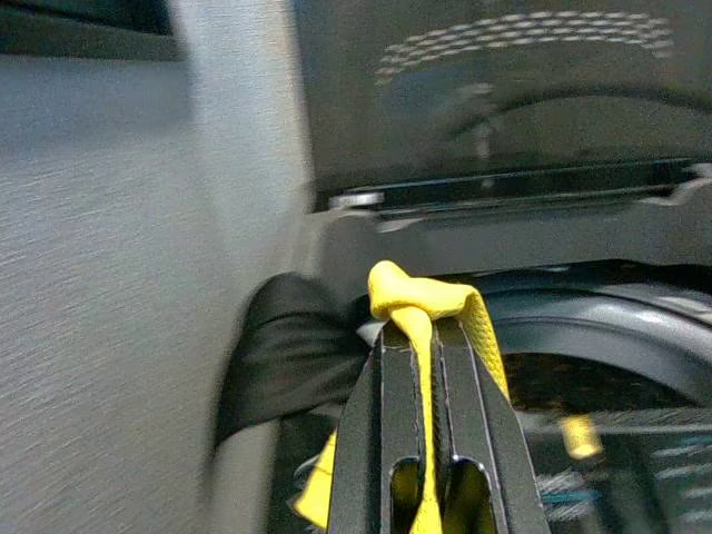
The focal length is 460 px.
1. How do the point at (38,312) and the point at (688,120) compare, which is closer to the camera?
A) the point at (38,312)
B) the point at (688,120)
A)
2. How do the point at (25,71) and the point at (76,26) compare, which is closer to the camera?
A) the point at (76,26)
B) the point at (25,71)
B)
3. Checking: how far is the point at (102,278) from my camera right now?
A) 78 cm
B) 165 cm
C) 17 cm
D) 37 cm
D)
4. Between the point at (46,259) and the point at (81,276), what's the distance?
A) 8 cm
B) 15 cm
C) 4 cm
C)
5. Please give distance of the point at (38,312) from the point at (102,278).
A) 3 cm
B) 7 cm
B)
